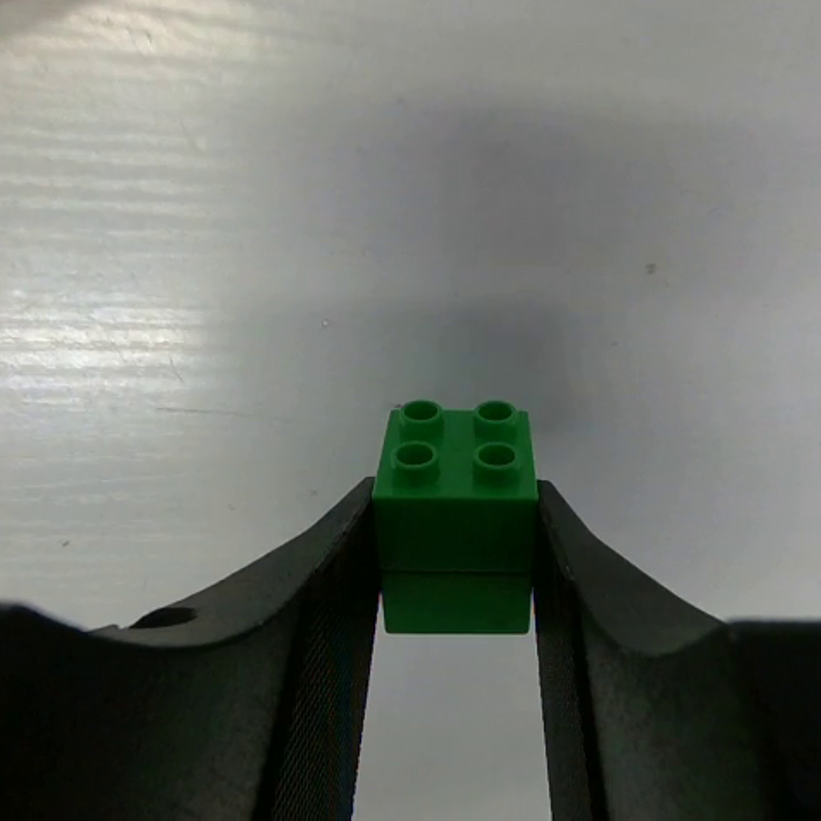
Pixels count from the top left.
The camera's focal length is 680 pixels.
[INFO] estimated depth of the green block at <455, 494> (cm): 12.7
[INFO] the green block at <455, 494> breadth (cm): 3.1
